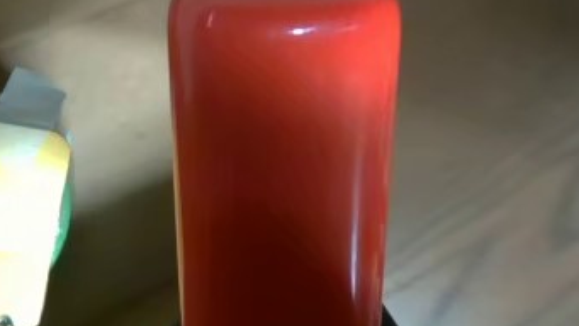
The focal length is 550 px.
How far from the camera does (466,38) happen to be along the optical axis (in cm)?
30.8

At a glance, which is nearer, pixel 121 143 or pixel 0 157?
pixel 0 157

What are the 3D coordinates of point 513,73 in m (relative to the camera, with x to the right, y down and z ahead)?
(0.129, -0.052, 0.320)

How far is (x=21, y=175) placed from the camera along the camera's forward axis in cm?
15.8

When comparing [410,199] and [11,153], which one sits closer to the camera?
[11,153]

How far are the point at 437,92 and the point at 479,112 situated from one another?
3.0cm

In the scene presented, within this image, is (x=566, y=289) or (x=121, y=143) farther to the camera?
(x=566, y=289)

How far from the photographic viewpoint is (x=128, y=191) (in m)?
0.258

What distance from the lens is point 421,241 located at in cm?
31.3

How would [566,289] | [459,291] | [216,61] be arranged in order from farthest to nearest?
[566,289], [459,291], [216,61]

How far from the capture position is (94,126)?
25.0 centimetres

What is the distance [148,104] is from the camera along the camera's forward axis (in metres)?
0.256

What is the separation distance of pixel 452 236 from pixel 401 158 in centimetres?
5.7

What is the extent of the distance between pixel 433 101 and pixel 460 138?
0.028 meters

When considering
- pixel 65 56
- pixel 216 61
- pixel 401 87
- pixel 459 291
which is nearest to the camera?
pixel 216 61

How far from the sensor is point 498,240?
0.329m

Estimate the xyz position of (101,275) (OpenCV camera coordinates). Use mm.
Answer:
(-88, 53, 258)

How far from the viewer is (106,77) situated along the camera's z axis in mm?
249

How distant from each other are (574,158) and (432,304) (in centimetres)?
12.7

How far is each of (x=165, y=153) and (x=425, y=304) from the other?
17.0 centimetres

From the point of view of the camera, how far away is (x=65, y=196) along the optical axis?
0.566 ft

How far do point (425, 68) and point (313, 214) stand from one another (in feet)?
0.859

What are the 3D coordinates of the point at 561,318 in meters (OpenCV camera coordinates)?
(0.169, 0.096, 0.351)
